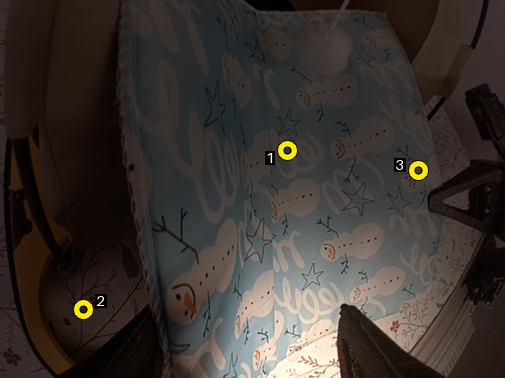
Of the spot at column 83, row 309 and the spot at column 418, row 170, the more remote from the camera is the spot at column 418, row 170.
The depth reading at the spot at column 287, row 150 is 9.0 inches.
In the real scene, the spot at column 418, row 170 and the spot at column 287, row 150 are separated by 5.0 inches, point to point.
